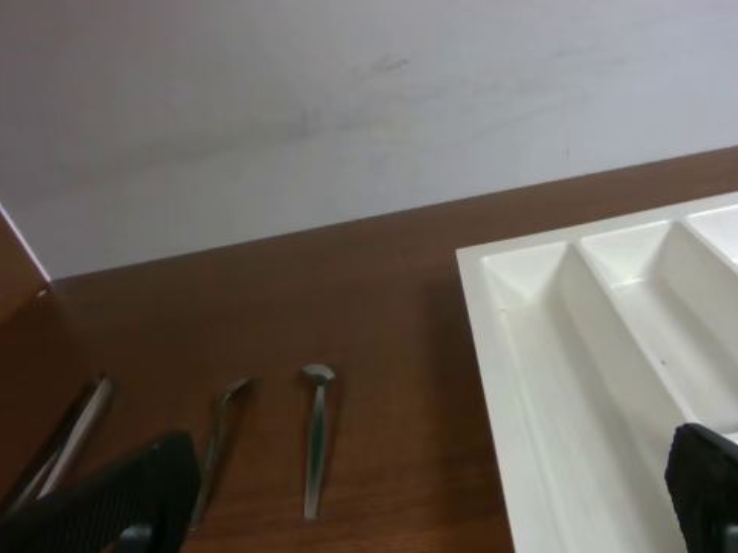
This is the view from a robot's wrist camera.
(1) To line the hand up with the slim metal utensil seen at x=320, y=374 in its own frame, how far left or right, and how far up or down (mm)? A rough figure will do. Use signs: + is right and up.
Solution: [-91, -166]
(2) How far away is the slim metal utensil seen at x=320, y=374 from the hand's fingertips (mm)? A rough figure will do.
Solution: 309
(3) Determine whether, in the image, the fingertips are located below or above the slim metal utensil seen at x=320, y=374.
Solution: below
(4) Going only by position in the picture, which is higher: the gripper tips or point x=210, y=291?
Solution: point x=210, y=291
